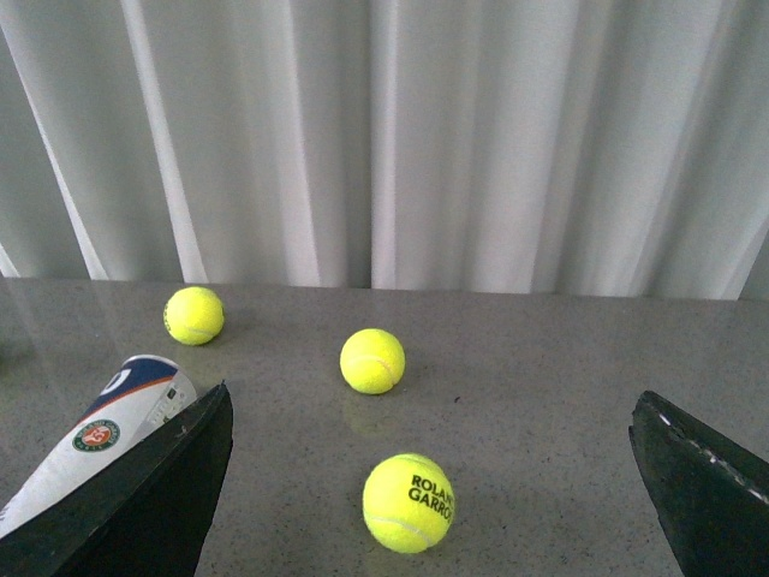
fingertip move to the tennis can near x=101, y=439:
224 mm left, then 206 mm down, then 180 mm forward
